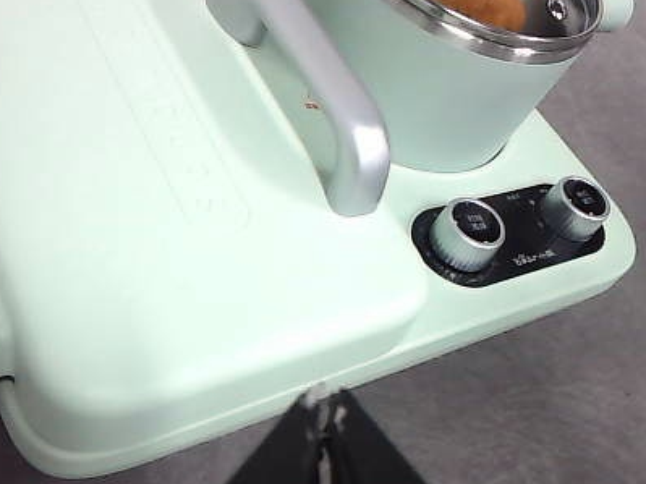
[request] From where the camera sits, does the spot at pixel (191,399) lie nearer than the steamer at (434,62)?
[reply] Yes
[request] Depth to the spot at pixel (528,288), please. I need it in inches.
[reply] About 14.7 inches
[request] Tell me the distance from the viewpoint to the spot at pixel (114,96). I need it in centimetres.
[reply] About 31.3 centimetres
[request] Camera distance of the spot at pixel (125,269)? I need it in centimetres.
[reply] About 26.2 centimetres
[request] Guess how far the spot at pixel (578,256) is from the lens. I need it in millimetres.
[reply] About 402 millimetres
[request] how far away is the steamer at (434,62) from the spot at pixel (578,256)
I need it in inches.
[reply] About 5.4 inches
